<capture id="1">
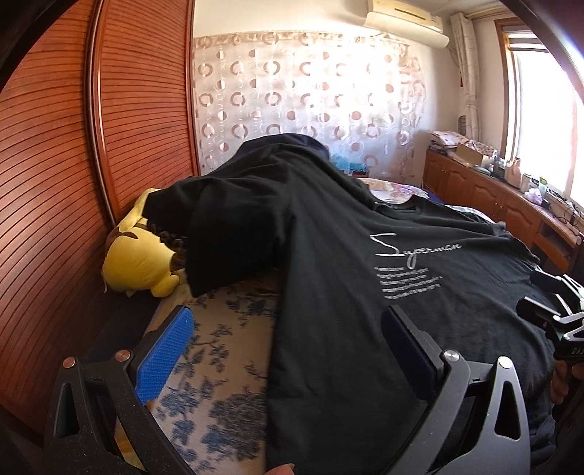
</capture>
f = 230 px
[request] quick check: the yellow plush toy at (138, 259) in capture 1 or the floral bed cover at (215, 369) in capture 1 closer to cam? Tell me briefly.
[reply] Going with the floral bed cover.
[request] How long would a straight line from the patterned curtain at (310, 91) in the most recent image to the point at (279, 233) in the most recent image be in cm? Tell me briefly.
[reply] Estimated: 197.2 centimetres.
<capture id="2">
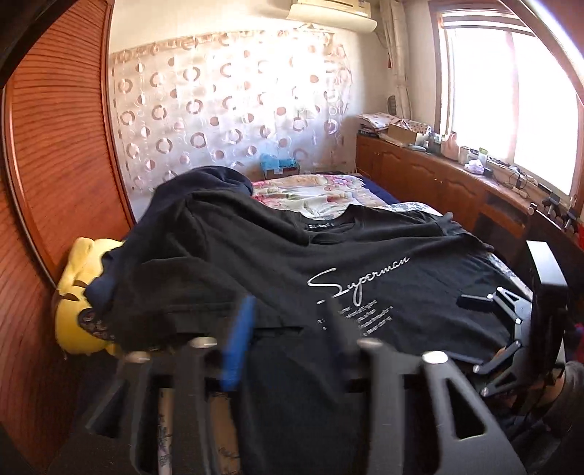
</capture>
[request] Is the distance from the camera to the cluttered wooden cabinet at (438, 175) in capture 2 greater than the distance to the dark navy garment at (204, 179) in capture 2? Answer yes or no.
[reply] Yes
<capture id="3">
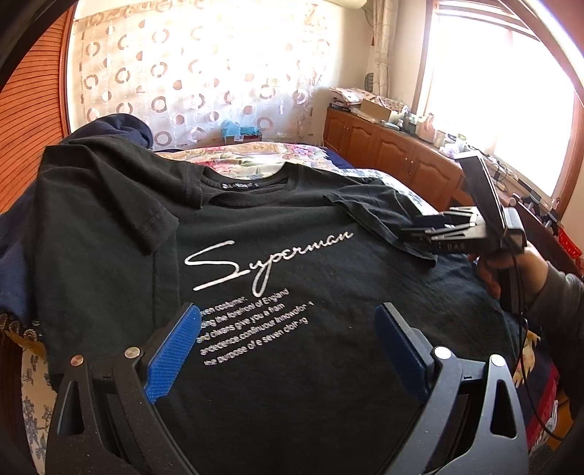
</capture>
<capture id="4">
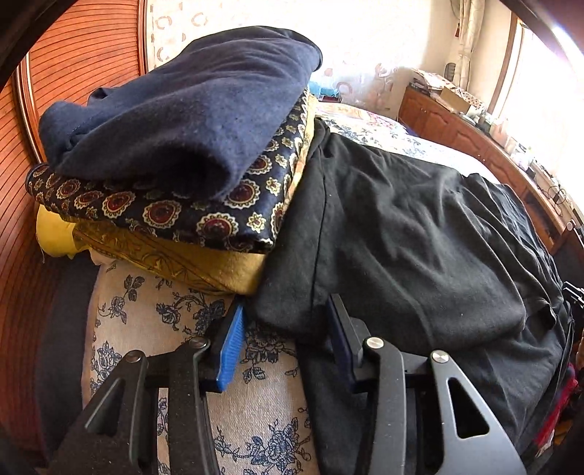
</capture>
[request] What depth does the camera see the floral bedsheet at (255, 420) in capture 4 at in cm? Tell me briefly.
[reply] Depth: 8.3 centimetres.
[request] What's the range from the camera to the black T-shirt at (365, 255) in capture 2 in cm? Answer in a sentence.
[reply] It's about 34.8 centimetres away.
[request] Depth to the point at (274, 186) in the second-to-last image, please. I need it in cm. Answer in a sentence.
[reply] Its depth is about 33.0 centimetres.
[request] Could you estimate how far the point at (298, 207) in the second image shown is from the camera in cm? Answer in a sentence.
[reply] It's about 107.3 centimetres away.
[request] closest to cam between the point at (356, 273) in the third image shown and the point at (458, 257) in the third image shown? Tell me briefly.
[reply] the point at (356, 273) in the third image shown
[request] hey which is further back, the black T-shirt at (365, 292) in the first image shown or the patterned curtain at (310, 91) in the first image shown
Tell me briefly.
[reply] The patterned curtain.
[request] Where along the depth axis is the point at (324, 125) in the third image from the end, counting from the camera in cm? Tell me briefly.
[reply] About 188.2 centimetres from the camera.
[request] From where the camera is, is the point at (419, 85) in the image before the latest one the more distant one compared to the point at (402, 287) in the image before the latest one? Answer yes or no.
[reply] Yes
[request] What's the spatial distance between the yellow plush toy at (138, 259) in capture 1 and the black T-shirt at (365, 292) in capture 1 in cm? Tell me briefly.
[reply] About 52.1 centimetres.
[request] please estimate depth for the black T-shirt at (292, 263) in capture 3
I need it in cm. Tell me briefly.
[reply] Close to 22.6 centimetres.
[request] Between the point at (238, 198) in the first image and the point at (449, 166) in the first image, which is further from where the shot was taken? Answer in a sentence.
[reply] I think the point at (449, 166) in the first image.
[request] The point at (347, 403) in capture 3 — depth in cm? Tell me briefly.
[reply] Roughly 12.8 centimetres.
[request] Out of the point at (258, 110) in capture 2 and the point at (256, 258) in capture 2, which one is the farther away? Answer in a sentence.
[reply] That's the point at (258, 110) in capture 2.
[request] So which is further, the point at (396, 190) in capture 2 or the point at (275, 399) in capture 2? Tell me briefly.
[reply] The point at (396, 190) in capture 2, by depth.
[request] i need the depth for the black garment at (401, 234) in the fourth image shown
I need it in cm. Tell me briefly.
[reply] Approximately 14.8 centimetres.
